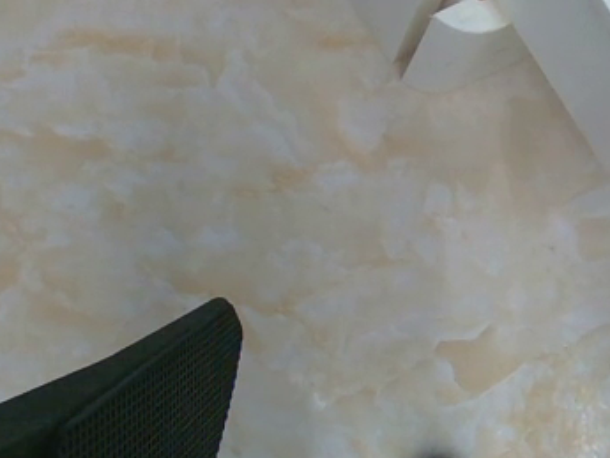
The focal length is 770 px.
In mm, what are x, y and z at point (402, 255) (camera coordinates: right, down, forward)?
(47, 13, 362)

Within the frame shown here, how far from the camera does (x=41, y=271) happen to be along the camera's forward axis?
35.4 cm

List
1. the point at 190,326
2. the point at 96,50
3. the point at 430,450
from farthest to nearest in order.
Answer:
the point at 96,50, the point at 430,450, the point at 190,326

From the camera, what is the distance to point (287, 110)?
0.371m

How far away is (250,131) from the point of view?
1.209 ft

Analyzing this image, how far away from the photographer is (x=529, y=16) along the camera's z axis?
0.278 metres

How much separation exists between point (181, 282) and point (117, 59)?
0.107 metres

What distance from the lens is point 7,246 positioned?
1.165 ft

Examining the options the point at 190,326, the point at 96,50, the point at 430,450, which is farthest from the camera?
the point at 96,50

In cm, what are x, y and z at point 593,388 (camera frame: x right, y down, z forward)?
(14.0, 7.8, 35.5)

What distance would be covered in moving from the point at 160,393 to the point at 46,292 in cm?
25.2

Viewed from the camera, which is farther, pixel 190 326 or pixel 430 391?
pixel 430 391

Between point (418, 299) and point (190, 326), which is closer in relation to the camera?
point (190, 326)

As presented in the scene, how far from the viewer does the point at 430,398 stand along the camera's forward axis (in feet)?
1.153

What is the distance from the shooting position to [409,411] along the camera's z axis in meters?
0.350

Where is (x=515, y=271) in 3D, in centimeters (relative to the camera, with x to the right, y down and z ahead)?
(10.3, 2.1, 36.3)

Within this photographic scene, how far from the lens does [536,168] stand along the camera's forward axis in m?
0.372

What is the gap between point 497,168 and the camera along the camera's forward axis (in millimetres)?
371

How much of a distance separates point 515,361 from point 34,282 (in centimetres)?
21.7

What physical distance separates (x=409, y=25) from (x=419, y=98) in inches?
2.00

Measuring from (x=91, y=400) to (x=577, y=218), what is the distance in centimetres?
31.5

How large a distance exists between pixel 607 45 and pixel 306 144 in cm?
16.3
